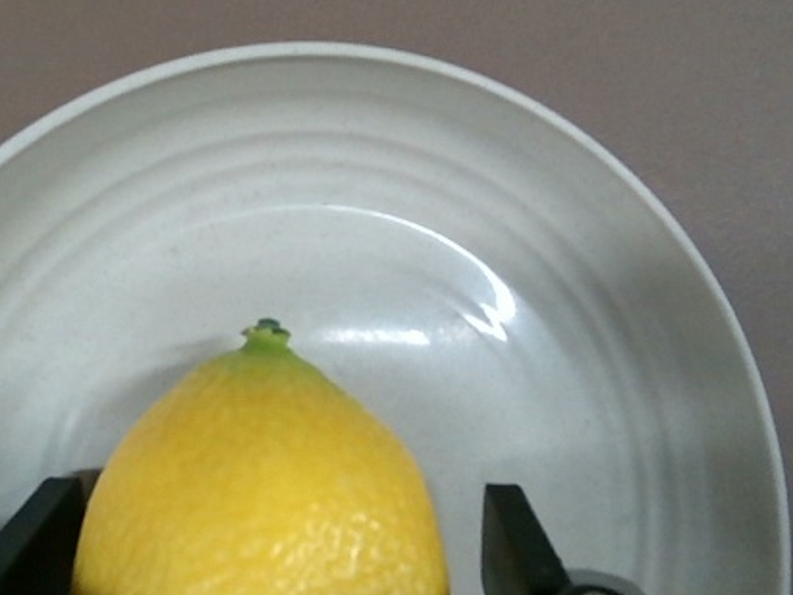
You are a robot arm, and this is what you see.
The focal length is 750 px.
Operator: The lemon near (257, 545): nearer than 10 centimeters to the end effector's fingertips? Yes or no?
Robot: Yes.
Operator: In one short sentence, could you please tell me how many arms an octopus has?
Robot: An octopus has eight arms.
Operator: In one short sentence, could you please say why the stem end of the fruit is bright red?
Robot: The stem end of the fruit is actually green, not red.
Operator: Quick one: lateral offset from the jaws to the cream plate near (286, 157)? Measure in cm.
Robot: Roughly 0.1 centimeters right for the cream plate near (286, 157).
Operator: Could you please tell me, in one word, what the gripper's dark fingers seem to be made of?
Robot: Plastic
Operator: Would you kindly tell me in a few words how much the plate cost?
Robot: Can't tell from the photo.
